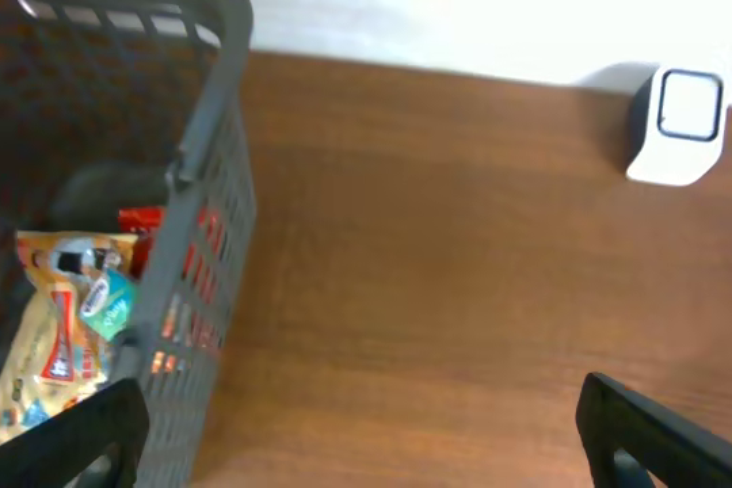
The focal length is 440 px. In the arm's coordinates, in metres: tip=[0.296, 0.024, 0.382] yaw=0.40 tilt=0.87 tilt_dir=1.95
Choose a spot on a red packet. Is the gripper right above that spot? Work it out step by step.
Red packet: pixel (141, 221)
Spot straight below the gripper: (353, 430)
Offset right in the image ≈ -0.231 m
Offset up in the image ≈ 0.200 m
Image right, in the arm's axes = (cos(yaw), sin(yaw)) = (cos(0.40), sin(0.40)) = (0.921, 0.389)
Image up, in the arm's axes = (-sin(yaw), cos(yaw)) = (-0.389, 0.921)
Move = offset right * image right + offset up * image up = -0.231 * (0.921, 0.389) + 0.200 * (-0.389, 0.921) = (-0.291, 0.094) m
Goal = tip + move = (0.296, 0.024) + (-0.291, 0.094) = (0.005, 0.118) m
Length of the move = sqrt((-0.291)^2 + 0.094^2) = 0.306 m
Lined up (within 0.02 m)? 0.306 >= 0.02, so no
